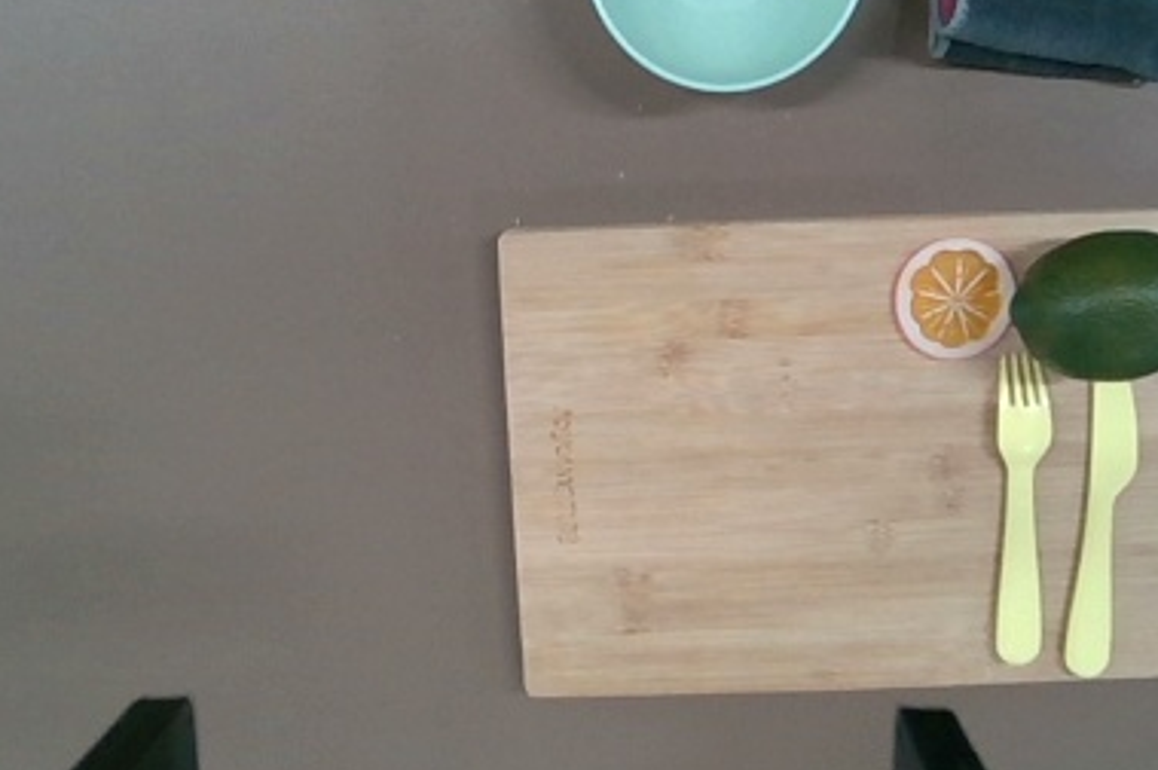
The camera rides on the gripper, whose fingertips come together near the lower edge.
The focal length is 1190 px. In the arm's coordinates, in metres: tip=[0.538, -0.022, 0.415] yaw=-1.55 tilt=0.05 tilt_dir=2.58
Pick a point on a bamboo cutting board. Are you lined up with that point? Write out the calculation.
Bamboo cutting board: at (780, 453)
Going straight down, the gripper lands at: (624, 298)
Offset right in the image ≈ 0.074 m
Offset up in the image ≈ -0.078 m
Image right, in the arm's axes = (cos(yaw), sin(yaw)) = (cos(-1.55), sin(-1.55)) = (0.021, -1.000)
Image up, in the arm's axes = (-sin(yaw), cos(yaw)) = (1.000, 0.021)
Move = offset right · image right + offset up · image up = 0.074 · (0.021, -1.000) + (-0.078) · (1.000, 0.021) = (-0.076, -0.076) m
New position = tip + move = (0.538, -0.022) + (-0.076, -0.076) = (0.462, -0.098) m
Distance to move = √((-0.076)² + (-0.076)²) = 0.107 m
Lined up (within 0.02 m)? 0.107 ≥ 0.02, so no
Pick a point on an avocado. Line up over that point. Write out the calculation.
Avocado: at (1116, 304)
Going straight down, the gripper lands at: (624, 298)
Offset right in the image ≈ 0.209 m
Offset up in the image ≈ 0.004 m
Image right, in the arm's axes = (cos(yaw), sin(yaw)) = (cos(-1.55), sin(-1.55)) = (0.021, -1.000)
Image up, in the arm's axes = (-sin(yaw), cos(yaw)) = (1.000, 0.021)
Move = offset right · image right + offset up · image up = 0.209 · (0.021, -1.000) + 0.004 · (1.000, 0.021) = (0.008, -0.209) m
New position = tip + move = (0.538, -0.022) + (0.008, -0.209) = (0.546, -0.231) m
Distance to move = √(0.008² + (-0.209)²) = 0.209 m
Already lined up (within 0.02 m)? 0.209 ≥ 0.02, so no
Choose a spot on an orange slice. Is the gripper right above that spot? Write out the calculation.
Orange slice: at (951, 300)
Going straight down, the gripper lands at: (624, 298)
Offset right in the image ≈ 0.153 m
Offset up in the image ≈ -0.002 m
Image right, in the arm's axes = (cos(yaw), sin(yaw)) = (cos(-1.55), sin(-1.55)) = (0.021, -1.000)
Image up, in the arm's axes = (-sin(yaw), cos(yaw)) = (1.000, 0.021)
Move = offset right · image right + offset up · image up = 0.153 · (0.021, -1.000) + (-0.002) · (1.000, 0.021) = (0.001, -0.153) m
New position = tip + move = (0.538, -0.022) + (0.001, -0.153) = (0.539, -0.175) m
Distance to move = √(0.001² + (-0.153)²) = 0.153 m
Lined up (within 0.02 m)? 0.153 ≥ 0.02, so no
